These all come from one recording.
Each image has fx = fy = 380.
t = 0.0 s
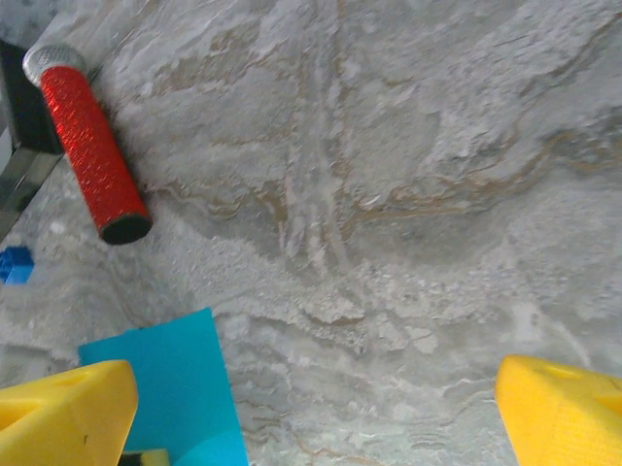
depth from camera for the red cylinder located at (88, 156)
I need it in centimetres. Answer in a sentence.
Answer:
The red cylinder located at (88, 156) lies at roughly 30.6 cm from the camera.
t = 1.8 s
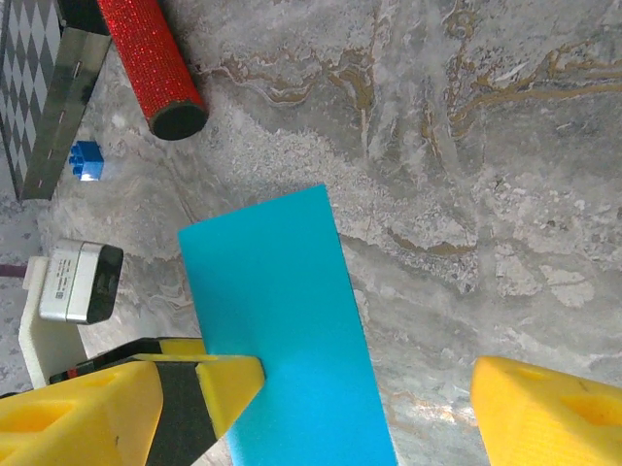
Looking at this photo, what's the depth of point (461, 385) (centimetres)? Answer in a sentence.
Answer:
The distance between the lens and point (461, 385) is 15.8 cm.
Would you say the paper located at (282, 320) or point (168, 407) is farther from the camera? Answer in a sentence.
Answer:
Between the paper located at (282, 320) and point (168, 407), the object deeper in the scene is the paper located at (282, 320).
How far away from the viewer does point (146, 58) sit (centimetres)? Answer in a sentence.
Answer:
From the lens, point (146, 58) is about 24.6 cm away.
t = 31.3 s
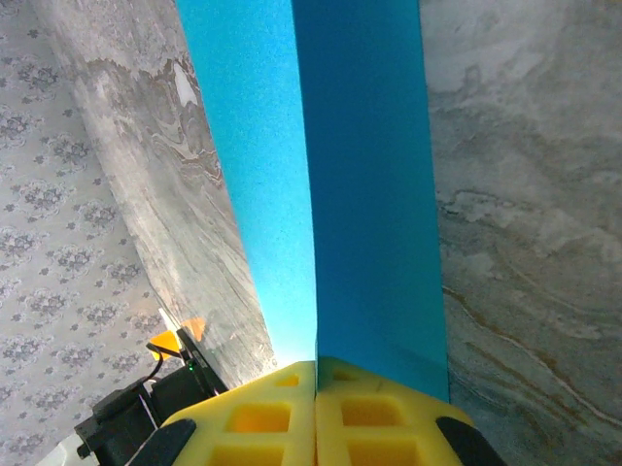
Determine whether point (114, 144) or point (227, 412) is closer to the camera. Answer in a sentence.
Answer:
Comparing how far point (114, 144) and point (227, 412) are from the camera, the nearer is point (227, 412).
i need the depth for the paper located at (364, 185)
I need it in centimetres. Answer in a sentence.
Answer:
The estimated depth of the paper located at (364, 185) from the camera is 7.4 cm.
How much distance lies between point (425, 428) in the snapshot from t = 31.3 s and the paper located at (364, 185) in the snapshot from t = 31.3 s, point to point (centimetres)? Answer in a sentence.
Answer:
The 3D distance between point (425, 428) in the snapshot from t = 31.3 s and the paper located at (364, 185) in the snapshot from t = 31.3 s comes to 4.3 cm.
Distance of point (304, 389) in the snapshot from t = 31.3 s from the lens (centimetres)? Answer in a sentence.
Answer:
Seen from the camera, point (304, 389) in the snapshot from t = 31.3 s lies at a depth of 7.4 cm.
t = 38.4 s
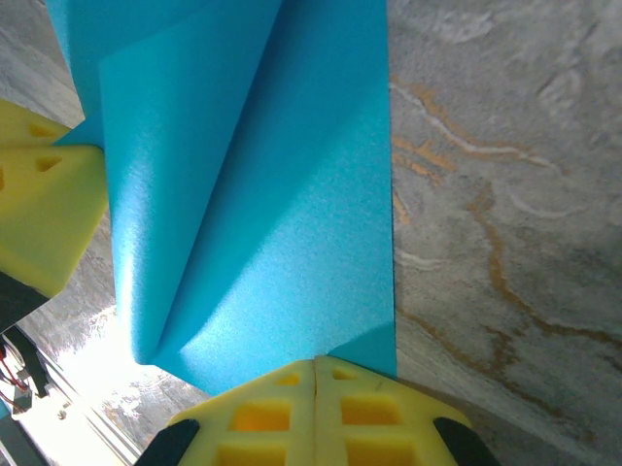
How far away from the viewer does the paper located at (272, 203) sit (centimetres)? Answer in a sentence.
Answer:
From the viewpoint of this photo, the paper located at (272, 203) is 7.9 cm away.
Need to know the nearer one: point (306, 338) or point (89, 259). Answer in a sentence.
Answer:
Out of point (306, 338) and point (89, 259), closest to the camera is point (306, 338).
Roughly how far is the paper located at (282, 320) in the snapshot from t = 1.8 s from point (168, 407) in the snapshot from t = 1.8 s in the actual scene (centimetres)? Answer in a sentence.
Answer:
The paper located at (282, 320) in the snapshot from t = 1.8 s and point (168, 407) in the snapshot from t = 1.8 s are 6.5 cm apart.
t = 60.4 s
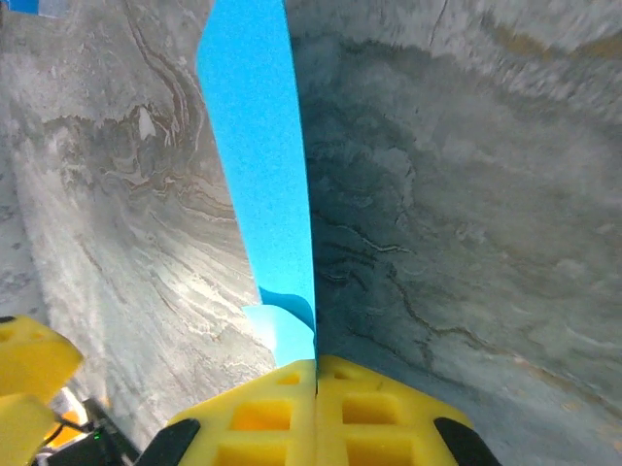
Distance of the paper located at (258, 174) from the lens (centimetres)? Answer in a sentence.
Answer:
The depth of the paper located at (258, 174) is 14.5 cm.
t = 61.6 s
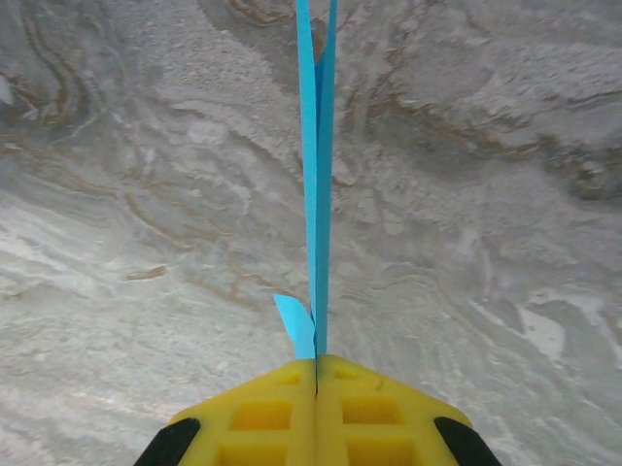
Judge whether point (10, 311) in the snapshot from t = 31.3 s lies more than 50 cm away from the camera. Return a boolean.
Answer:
True
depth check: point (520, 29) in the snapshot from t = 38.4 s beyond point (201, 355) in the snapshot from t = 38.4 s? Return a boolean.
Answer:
False
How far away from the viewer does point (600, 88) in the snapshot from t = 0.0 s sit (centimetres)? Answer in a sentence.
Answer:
Relative to the camera, point (600, 88) in the snapshot from t = 0.0 s sits at a depth of 15.6 cm.
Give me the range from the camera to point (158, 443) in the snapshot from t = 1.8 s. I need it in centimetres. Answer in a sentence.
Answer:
The distance between the lens and point (158, 443) in the snapshot from t = 1.8 s is 16.1 cm.
